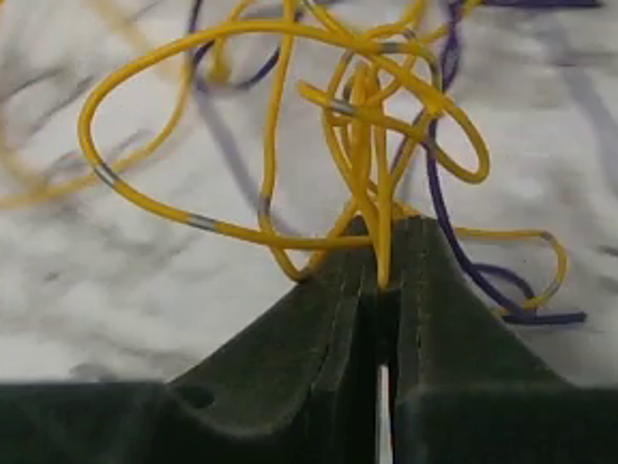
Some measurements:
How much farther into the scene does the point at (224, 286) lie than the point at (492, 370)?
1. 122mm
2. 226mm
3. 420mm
1. 122mm
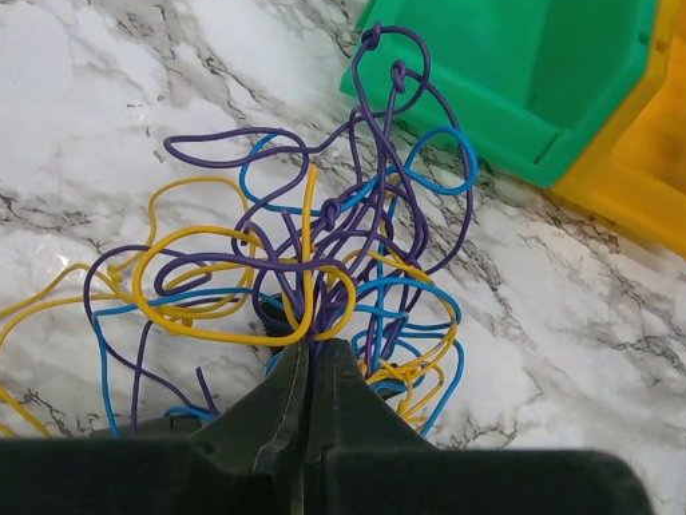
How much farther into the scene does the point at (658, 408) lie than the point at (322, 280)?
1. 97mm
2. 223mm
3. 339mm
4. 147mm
4. 147mm
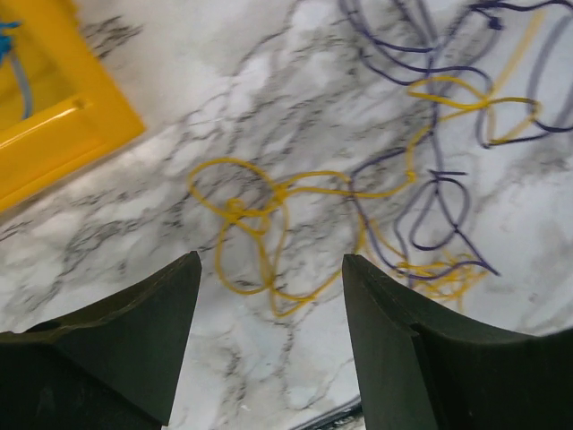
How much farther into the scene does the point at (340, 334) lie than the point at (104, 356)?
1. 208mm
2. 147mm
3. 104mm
2. 147mm
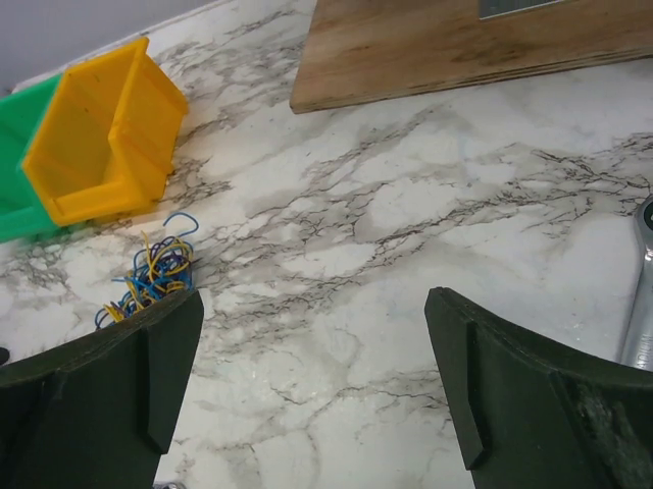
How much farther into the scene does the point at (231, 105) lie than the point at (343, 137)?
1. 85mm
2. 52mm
1. 85mm
